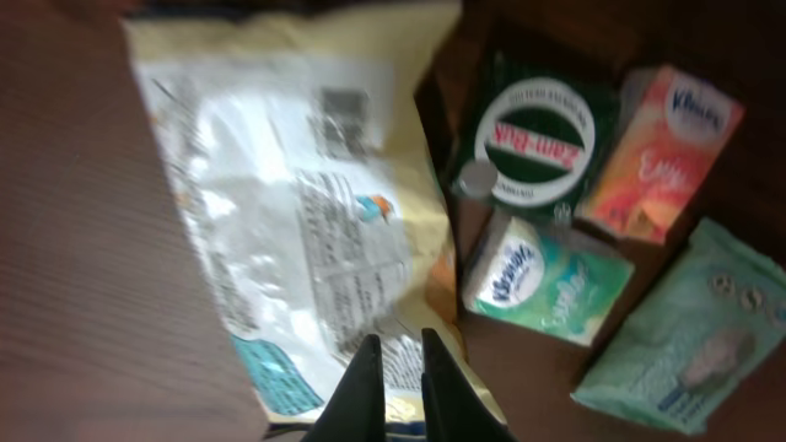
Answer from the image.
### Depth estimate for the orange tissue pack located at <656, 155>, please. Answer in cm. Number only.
18.0

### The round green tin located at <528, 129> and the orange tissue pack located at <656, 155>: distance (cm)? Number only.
6.1

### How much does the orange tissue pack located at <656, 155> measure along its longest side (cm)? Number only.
7.6

